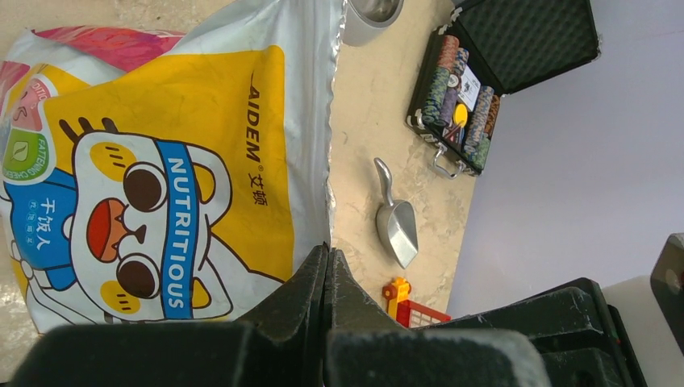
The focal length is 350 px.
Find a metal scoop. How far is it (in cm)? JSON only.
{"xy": [395, 218], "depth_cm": 61.1}
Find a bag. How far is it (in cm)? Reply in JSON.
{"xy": [164, 133], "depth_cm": 16.9}
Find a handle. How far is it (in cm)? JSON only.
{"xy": [383, 171], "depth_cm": 55.4}
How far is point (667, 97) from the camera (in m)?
0.67
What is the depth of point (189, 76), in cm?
15.7
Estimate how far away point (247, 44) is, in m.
0.15
